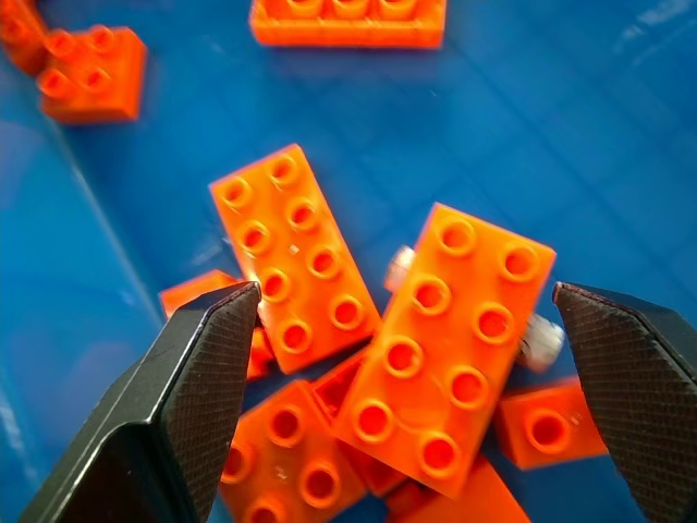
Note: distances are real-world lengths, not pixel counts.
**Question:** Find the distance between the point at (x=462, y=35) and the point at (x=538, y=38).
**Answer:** approx. 2.5 cm

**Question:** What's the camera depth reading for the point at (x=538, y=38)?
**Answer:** approx. 14.2 cm

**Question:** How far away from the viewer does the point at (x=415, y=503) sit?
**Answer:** approx. 9.9 cm

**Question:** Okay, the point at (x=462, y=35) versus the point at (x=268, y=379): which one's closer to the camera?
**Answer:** the point at (x=268, y=379)

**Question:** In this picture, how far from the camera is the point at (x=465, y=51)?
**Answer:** approx. 14.3 cm

